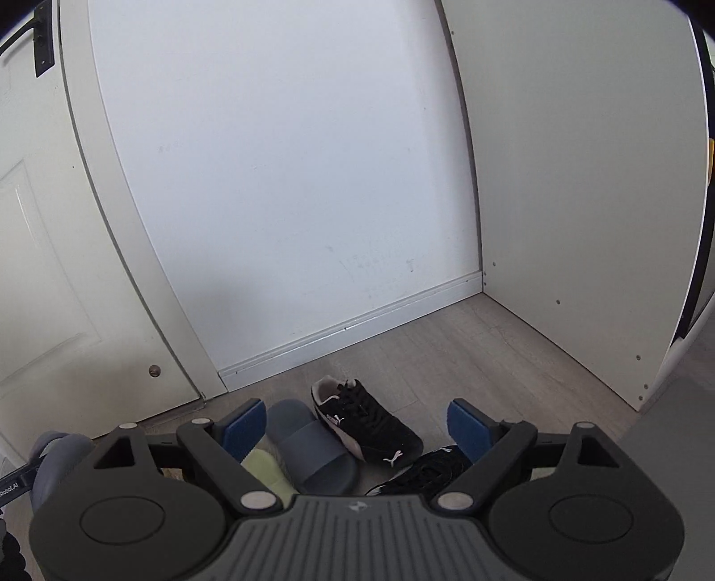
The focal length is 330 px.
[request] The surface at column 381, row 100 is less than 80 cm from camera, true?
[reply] yep
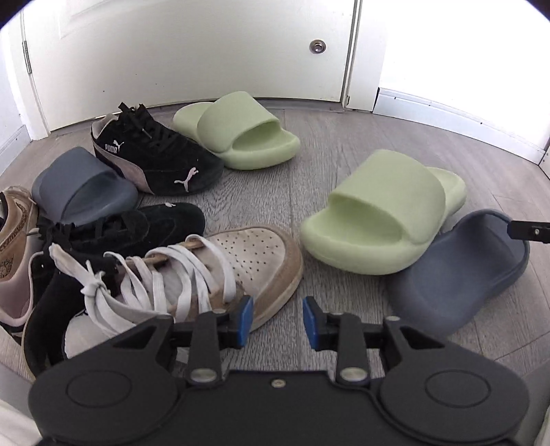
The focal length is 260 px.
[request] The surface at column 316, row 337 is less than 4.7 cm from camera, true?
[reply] nope
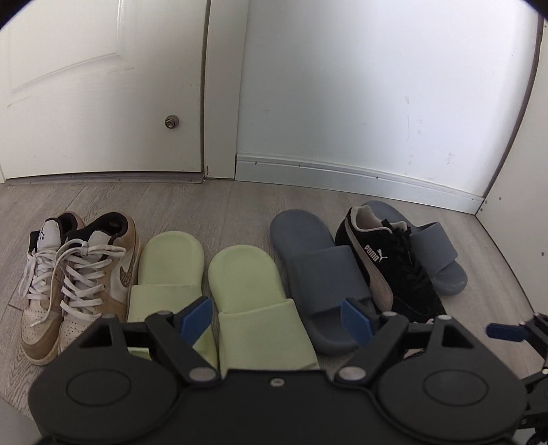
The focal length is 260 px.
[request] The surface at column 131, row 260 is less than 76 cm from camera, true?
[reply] yep
